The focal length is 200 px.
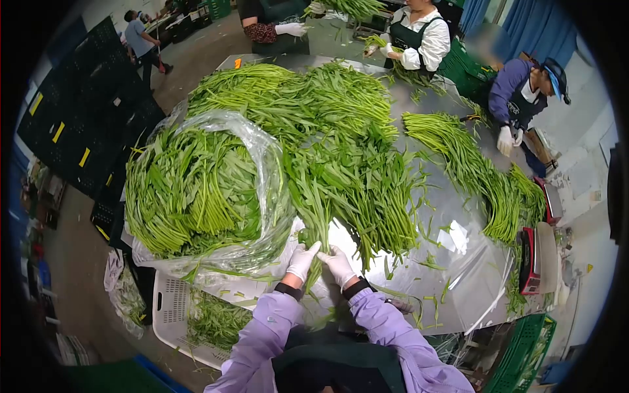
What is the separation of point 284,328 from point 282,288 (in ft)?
0.317

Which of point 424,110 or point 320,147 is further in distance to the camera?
point 424,110

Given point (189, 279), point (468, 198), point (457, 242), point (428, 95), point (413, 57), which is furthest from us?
point (428, 95)

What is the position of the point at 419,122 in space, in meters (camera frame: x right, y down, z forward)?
(0.430, -0.302, 0.730)

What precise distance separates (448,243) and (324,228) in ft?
1.473

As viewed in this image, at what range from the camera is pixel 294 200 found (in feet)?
1.964

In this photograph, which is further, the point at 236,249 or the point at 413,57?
the point at 413,57

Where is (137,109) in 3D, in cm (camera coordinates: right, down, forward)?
(-157.7, -74.1, 110.5)

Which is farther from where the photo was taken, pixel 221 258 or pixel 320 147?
pixel 320 147

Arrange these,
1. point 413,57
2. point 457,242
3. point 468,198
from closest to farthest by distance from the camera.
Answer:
1. point 457,242
2. point 468,198
3. point 413,57

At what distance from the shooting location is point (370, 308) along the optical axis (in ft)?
1.238

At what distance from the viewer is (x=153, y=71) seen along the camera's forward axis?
6.460ft

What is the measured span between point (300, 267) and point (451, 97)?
1223mm

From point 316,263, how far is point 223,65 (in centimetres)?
135.7

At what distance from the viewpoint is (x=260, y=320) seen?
34.4 centimetres

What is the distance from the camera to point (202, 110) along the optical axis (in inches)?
25.48

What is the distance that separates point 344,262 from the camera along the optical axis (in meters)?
0.484

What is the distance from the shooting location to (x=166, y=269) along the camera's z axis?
50.1 centimetres

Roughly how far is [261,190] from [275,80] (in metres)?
0.509

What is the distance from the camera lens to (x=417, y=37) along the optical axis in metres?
0.723

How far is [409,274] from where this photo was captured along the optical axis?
21.68 inches

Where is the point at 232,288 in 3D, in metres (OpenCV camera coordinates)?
(-0.258, 0.290, 0.527)

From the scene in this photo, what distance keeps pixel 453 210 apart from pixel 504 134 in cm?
65.4
